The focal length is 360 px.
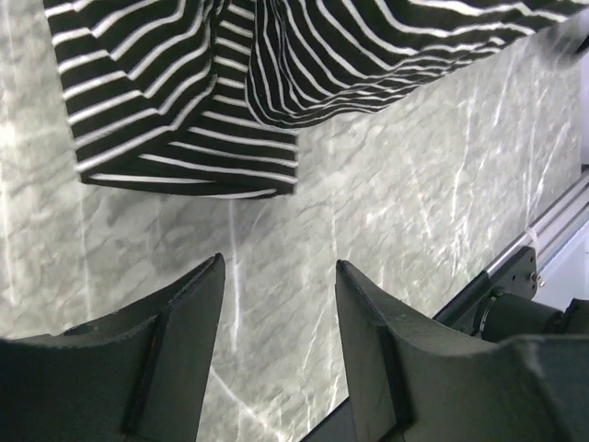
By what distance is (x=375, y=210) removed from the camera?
0.895 ft

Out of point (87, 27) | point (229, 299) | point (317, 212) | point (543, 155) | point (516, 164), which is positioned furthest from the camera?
point (543, 155)

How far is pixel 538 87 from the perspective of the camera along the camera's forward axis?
37.5 cm

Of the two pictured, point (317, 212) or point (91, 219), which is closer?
point (91, 219)

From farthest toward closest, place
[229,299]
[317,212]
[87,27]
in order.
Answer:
1. [317,212]
2. [229,299]
3. [87,27]

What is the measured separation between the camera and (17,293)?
0.521 ft

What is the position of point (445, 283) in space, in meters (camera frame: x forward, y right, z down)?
(0.341, 0.145, 0.057)

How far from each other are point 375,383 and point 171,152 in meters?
0.150

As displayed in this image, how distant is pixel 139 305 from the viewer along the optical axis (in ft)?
0.304

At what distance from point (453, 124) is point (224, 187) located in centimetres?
21.4

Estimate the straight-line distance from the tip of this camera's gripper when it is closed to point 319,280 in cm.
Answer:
11.0

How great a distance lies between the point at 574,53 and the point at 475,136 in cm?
20.6

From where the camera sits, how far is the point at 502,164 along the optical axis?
0.362 m

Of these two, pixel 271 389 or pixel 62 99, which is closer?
pixel 62 99

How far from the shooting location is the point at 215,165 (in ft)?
0.649

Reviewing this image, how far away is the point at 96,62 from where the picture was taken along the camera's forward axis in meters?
0.160

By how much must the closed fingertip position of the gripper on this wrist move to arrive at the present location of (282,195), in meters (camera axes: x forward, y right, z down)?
(0.076, 0.000, -0.035)

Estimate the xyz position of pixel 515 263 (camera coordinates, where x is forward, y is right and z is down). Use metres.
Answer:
(0.392, 0.244, 0.044)

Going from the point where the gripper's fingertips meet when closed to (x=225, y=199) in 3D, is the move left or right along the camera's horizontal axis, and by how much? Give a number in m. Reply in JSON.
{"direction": "left", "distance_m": 0.033}

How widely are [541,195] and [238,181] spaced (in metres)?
0.388

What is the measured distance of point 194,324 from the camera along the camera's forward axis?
0.110m

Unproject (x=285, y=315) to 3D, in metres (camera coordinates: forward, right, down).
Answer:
(0.244, -0.005, 0.062)

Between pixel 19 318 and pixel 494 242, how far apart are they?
40.2 centimetres

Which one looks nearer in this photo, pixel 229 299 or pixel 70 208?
pixel 70 208

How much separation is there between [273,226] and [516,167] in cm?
29.8

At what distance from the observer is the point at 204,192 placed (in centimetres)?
19.7

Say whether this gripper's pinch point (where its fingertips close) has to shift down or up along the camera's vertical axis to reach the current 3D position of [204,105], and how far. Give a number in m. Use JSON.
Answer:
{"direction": "up", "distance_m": 0.080}
